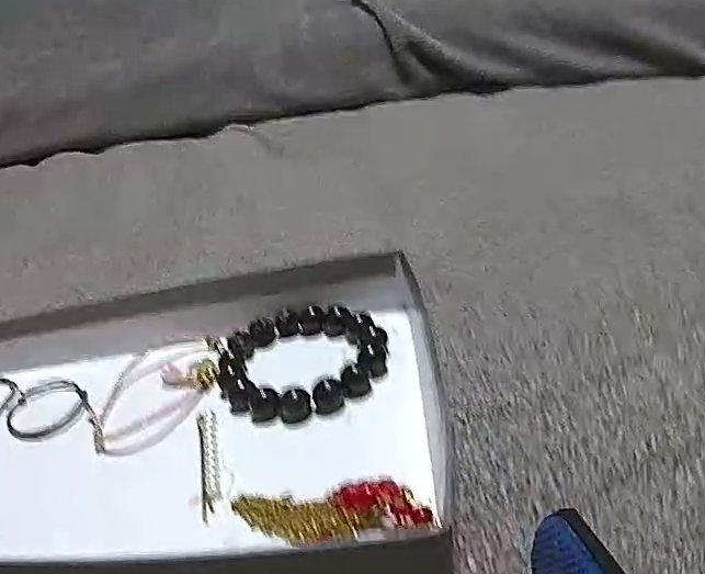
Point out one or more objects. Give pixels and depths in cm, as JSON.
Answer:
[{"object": "grey blanket", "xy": [703, 331], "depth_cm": 29.4}]

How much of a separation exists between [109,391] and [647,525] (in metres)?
0.27

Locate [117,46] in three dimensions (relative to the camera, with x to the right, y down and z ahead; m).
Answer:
(-0.329, -0.355, 0.896)

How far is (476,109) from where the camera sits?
0.65m

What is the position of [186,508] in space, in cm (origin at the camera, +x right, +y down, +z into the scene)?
(-6.5, 8.9, 25.5)

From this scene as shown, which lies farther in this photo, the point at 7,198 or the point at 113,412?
the point at 7,198

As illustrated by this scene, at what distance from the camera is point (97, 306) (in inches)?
14.22

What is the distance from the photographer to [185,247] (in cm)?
49.0

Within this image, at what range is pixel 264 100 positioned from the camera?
2.422 ft

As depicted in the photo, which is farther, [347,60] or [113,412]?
[347,60]

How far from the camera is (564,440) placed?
0.25 meters

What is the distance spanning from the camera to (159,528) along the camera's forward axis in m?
0.25

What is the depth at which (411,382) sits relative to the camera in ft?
0.99

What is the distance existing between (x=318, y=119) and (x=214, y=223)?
239 millimetres

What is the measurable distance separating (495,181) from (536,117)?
0.507 feet

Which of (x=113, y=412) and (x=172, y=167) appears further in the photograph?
(x=172, y=167)

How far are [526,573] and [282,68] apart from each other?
648 millimetres

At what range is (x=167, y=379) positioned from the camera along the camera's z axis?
33.7 cm
